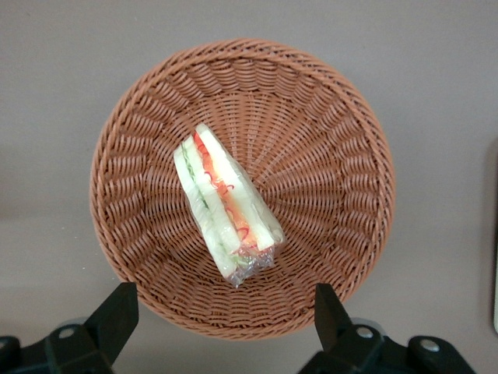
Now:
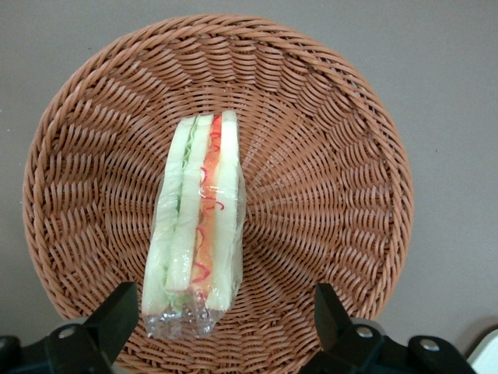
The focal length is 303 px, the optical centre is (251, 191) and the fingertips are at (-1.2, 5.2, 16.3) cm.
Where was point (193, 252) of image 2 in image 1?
[232, 224]
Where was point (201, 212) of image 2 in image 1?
[221, 198]
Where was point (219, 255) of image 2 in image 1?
[248, 215]
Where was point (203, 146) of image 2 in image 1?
[197, 158]
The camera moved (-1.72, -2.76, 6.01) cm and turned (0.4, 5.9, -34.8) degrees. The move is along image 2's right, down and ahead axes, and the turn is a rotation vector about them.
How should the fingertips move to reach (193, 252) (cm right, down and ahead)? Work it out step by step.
Match in image 1: (232, 224)
Lens distortion: small
Corrected for the turn = (232, 224) rotated by (-0.4, -5.9, 34.8) degrees = (186, 200)
Disparity in y = 200 − 252 = -52 px
Pixels from centre = 200 − 191 = 9 px
Depth = (focal length × move down − pixels from centre × move ahead) / disparity = (303 × (-2.76) − 9 × 6.01) / (-52) = (-836.28 − 54.09) / (-52) = -890.37 / (-52) = 17.1 cm
Right of the camera = (x − centre x) × depth / focal length = (193 − 251) × 17.1 / 303 = -3.3 cm
Down from the camera = (y − centre y) × depth / focal length = (252 − 191) × 17.1 / 303 = 3.4 cm
From the fingertips = (right, down, depth) − fingertips = (-3.3, 3.4, 17.1) − (-1.2, 5.2, 16.3) = (-2.1, -1.8, 0.8) cm
Between the fingers? maybe
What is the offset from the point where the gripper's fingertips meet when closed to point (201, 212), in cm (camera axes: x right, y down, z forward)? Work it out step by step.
Match in image 1: (221, 198)
Lens distortion: small
Corrected for the turn = (221, 198) rotated by (-0.4, -5.9, 34.8) degrees = (192, 172)
Disparity in y = 172 − 212 = -40 px
Pixels from centre = 172 − 191 = -19 px
Depth = (focal length × move down − pixels from centre × move ahead) / disparity = (303 × (-2.76) − (-19) × 6.01) / (-40) = (-836.28 − (-114.19)) / (-40) = -722.09 / (-40) = 18.1 cm
Right of the camera = (x − centre x) × depth / focal length = (201 − 251) × 18.1 / 303 = -3.0 cm
Down from the camera = (y − centre y) × depth / focal length = (212 − 191) × 18.1 / 303 = 1.3 cm
From the fingertips = (right, down, depth) − fingertips = (-3.0, 1.3, 18.1) − (-1.2, 5.2, 16.3) = (-1.8, -3.9, 1.8) cm
Between the fingers? no
